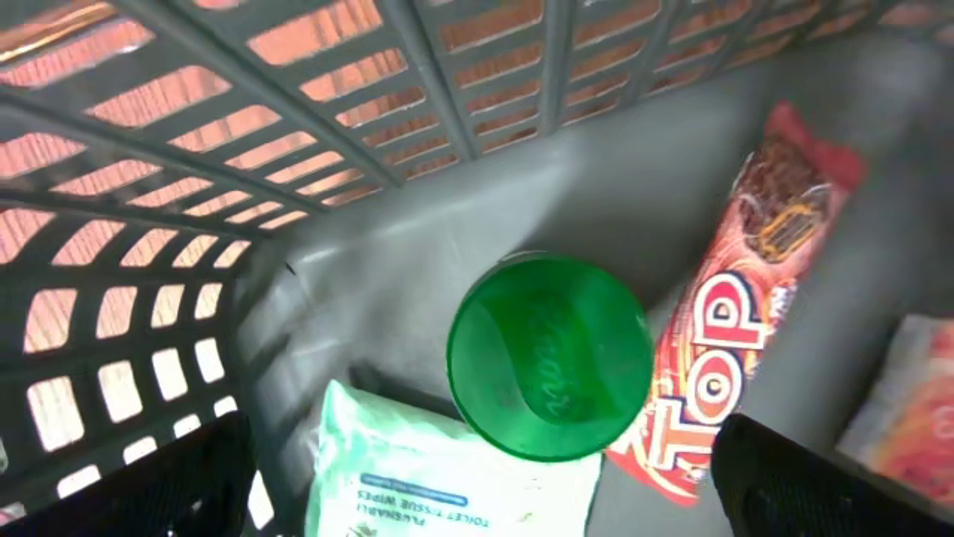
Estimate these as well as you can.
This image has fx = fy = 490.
quick one: does the red TOP snack pack located at [731, 328] move right or left to get to the pale green wipes pack located at [433, 485]?
left
Is the green-lidded bottle wider than what fits between fingers that open to 100 mm? (Y/N)
N
Which horizontal direction in the frame leads the red TOP snack pack located at [731, 328] to the green-lidded bottle?
left
To reach the pink packet, which way would the red TOP snack pack located at [731, 328] need to slide across the image, right or left?
right
